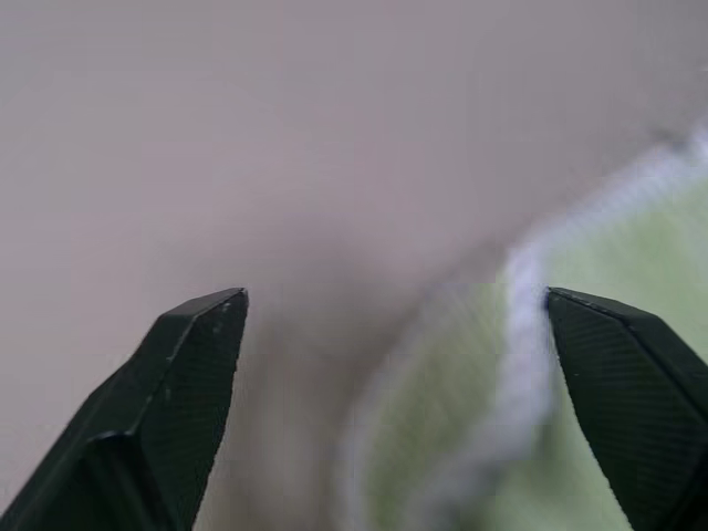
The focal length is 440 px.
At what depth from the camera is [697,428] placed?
0.187 feet

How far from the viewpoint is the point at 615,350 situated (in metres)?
0.075

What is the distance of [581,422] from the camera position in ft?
0.281

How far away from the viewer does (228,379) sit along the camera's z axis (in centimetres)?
8.9

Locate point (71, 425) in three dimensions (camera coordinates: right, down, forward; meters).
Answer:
(-0.039, 0.022, 0.058)

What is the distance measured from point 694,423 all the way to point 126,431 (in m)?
0.075

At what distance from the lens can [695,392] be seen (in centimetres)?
5.9

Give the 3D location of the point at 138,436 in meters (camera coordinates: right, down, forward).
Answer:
(-0.028, 0.022, 0.056)

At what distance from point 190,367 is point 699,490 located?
7.5 centimetres

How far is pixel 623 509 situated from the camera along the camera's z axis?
72mm

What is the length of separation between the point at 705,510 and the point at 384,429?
0.070 m

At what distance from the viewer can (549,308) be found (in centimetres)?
10.0

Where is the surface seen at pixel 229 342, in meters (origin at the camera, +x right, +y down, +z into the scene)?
(-0.026, 0.016, 0.091)

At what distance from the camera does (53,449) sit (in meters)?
0.056

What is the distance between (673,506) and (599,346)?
0.088 ft

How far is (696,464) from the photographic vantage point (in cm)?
5.7
